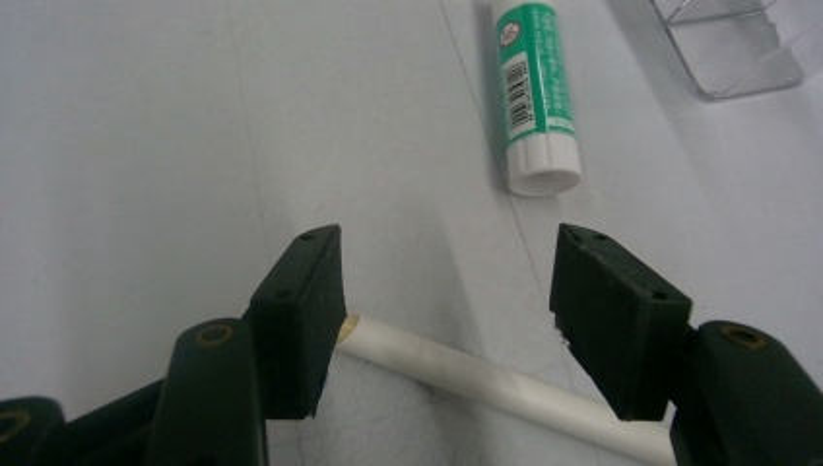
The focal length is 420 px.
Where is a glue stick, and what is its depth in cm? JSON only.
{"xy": [540, 144], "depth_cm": 14.5}
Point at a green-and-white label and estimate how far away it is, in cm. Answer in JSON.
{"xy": [530, 53], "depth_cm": 15.6}
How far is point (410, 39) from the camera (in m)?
0.182
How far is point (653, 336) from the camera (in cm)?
6.9
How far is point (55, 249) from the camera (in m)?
0.142
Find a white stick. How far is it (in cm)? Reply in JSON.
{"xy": [385, 344], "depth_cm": 13.3}
